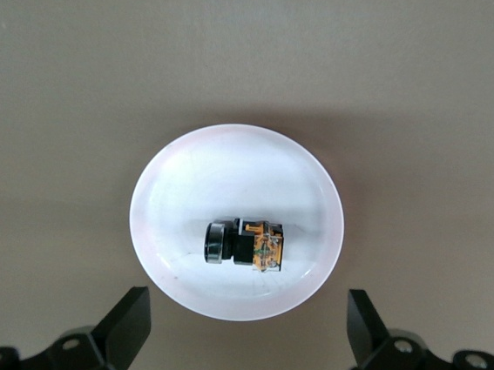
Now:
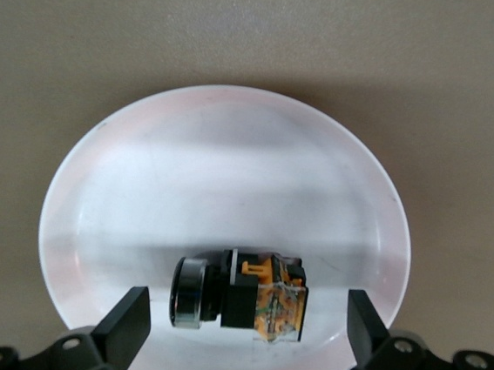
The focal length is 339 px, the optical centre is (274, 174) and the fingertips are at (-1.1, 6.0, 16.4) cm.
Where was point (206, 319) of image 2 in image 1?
[224, 257]
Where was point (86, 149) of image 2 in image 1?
[156, 162]
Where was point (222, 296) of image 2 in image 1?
[234, 243]
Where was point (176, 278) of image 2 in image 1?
[207, 233]
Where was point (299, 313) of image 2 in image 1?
[279, 253]
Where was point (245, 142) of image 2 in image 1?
[247, 154]
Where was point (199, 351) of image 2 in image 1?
[221, 278]
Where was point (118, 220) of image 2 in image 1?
[171, 201]
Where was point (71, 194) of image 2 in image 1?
[146, 187]
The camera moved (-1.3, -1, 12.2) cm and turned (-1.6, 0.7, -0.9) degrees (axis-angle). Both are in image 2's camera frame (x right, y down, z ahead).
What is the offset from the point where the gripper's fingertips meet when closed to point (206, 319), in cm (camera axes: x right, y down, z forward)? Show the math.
Match in image 1: (224, 257)
Lens distortion: small
With the camera's turn undone = (224, 257) rotated by (1.6, -0.7, 0.9) degrees = (219, 246)
Disparity in y = 246 - 319 = -73 px
Pixels from centre = 246 - 174 = 72 px
Depth = (focal length * move down - pixels from centre * move ahead) / disparity = (339 * (-1) - 72 * 12.2) / (-73) = (-339 - 878.4) / (-73) = -1217.4 / (-73) = 16.7 cm
Right of the camera = (x - centre x) * depth / focal length = (206 - 274) * 16.7 / 339 = -3.3 cm
Down from the camera = (y - centre y) * depth / focal length = (319 - 174) * 16.7 / 339 = 7.1 cm
From the fingertips = (right, down, depth) - fingertips = (-3.3, 7.1, 16.7) - (-1.1, 6.0, 16.4) = (-2.2, 1.1, 0.3) cm
Between the fingers? maybe
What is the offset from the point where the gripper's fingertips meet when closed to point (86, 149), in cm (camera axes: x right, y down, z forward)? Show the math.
Match in image 1: (156, 162)
Lens distortion: small
With the camera's turn undone = (156, 162) rotated by (1.6, -0.7, 0.9) degrees = (151, 151)
Disparity in x = 151 - 86 = 65 px
Pixels from centre = 151 - 274 = -123 px
Depth = (focal length * move right - pixels from centre * move ahead) / disparity = (339 * (-1.3) - (-123) * 12.2) / 65 = (-440.7 - (-1500.6)) / 65 = 1059.9 / 65 = 16.3 cm
Right of the camera = (x - centre x) * depth / focal length = (86 - 274) * 16.3 / 339 = -9.0 cm
Down from the camera = (y - centre y) * depth / focal length = (149 - 174) * 16.3 / 339 = -1.2 cm
From the fingertips = (right, down, depth) - fingertips = (-9.0, -1.2, 16.3) - (-1.1, 6.0, 16.4) = (-7.9, -7.2, -0.1) cm
Between the fingers? no
